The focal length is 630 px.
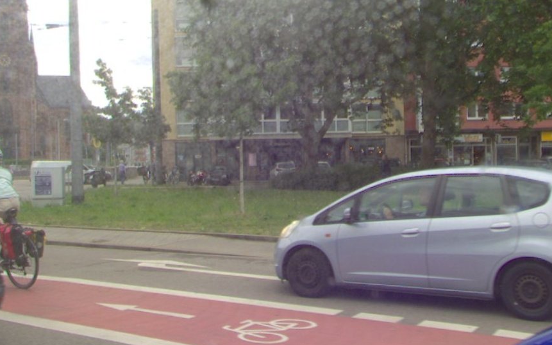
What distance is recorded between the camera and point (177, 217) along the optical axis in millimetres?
17472

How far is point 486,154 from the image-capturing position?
50959 millimetres

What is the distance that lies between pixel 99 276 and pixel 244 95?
9.99 meters

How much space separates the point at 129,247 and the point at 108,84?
16916 mm

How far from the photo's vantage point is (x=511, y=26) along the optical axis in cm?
2187

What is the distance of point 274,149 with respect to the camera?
51.8 metres

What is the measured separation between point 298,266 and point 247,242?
556 cm

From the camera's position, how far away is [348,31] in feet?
85.4

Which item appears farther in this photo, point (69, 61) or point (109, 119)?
point (109, 119)

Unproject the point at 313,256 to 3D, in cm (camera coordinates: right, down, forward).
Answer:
(43, 94, 736)

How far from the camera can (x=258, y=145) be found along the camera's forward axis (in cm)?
5073

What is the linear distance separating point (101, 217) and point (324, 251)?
41.2ft

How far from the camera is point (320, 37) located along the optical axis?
26330 millimetres

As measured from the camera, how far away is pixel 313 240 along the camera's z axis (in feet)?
24.2

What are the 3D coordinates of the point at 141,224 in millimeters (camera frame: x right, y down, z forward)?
(-3534, 1295, 16539)

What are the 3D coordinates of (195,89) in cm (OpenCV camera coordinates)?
(-503, -499, 3932)

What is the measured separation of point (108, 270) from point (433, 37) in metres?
24.6

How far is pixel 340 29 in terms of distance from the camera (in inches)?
1086

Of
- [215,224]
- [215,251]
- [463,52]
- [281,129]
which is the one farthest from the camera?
[281,129]

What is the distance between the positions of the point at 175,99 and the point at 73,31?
19.4 metres

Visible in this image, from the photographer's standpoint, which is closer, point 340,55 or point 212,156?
point 340,55

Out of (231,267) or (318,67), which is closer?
(231,267)

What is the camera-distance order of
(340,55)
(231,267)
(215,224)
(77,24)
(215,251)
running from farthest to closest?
(340,55) > (77,24) > (215,224) > (215,251) > (231,267)
